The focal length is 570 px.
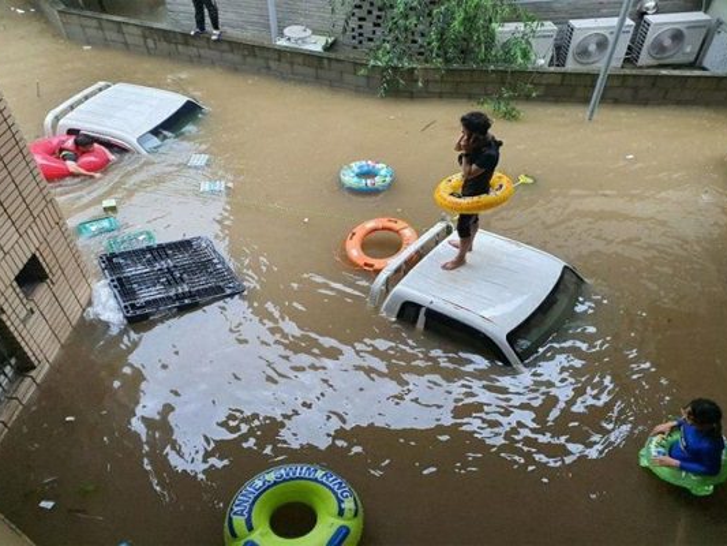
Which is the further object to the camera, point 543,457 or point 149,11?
point 149,11

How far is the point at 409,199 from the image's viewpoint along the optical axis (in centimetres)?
807

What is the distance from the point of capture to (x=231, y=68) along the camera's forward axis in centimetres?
1117

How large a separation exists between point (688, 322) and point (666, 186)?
2.75 meters

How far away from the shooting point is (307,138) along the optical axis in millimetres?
9267

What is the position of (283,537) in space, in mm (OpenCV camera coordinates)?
(-659, 2157, 4646)

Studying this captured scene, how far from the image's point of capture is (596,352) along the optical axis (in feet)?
19.3

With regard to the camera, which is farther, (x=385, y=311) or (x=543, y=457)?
(x=385, y=311)

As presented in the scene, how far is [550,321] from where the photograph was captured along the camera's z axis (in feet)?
18.5

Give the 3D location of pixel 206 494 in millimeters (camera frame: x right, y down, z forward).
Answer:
(-1346, 1901, 4865)

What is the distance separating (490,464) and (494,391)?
0.74 meters

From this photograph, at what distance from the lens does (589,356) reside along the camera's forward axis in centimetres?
584

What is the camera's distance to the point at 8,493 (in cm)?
476

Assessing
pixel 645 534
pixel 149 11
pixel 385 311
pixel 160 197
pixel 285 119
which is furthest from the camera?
pixel 149 11

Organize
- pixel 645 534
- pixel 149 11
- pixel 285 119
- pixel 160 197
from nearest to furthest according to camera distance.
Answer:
pixel 645 534
pixel 160 197
pixel 285 119
pixel 149 11

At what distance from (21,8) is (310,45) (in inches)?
313

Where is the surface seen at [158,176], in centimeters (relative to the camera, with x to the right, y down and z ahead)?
(-300, -141, 831)

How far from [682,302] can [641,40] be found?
711 cm

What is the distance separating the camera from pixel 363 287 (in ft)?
21.8

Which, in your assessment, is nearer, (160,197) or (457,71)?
(160,197)

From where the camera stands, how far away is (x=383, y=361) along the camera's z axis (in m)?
5.88

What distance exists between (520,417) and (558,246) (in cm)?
265

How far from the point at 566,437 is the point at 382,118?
6.35 meters
